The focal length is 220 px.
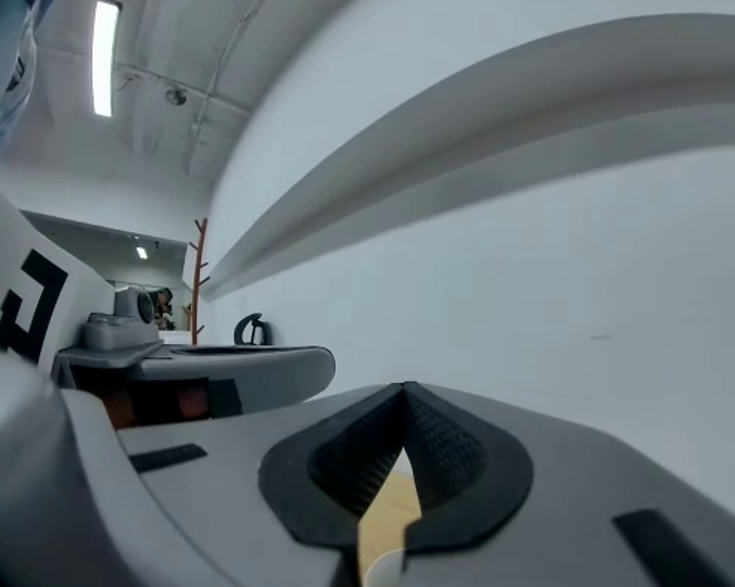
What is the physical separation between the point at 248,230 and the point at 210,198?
261.6 centimetres

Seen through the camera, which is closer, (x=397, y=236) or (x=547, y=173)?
(x=547, y=173)

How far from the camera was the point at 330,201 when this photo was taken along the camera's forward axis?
2.203 ft

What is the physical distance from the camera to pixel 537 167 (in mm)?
293

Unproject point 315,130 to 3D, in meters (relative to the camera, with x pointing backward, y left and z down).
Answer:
(-0.538, 0.161, -0.450)

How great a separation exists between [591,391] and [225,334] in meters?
2.08

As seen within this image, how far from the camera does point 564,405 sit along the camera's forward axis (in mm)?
256

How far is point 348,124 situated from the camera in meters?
0.42

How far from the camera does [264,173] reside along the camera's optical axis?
822mm

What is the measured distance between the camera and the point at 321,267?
73.9 centimetres

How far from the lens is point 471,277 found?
1.262ft

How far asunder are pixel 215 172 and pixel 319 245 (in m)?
3.15

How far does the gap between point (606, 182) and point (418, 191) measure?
38.1cm

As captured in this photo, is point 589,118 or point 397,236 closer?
point 589,118

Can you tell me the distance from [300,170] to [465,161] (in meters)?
0.43

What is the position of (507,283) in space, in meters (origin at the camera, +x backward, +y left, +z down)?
(-0.337, -0.237, -0.013)

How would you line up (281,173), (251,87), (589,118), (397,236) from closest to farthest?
1. (589,118)
2. (397,236)
3. (281,173)
4. (251,87)

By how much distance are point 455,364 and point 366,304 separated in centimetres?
26.9

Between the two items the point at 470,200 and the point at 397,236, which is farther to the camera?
the point at 397,236

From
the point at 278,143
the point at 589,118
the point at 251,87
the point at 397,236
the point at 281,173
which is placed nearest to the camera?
the point at 589,118

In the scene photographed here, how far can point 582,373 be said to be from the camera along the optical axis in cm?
24.2

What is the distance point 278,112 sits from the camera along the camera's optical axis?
924 millimetres

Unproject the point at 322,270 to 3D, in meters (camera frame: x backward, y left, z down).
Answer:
(-0.730, 0.146, -0.074)
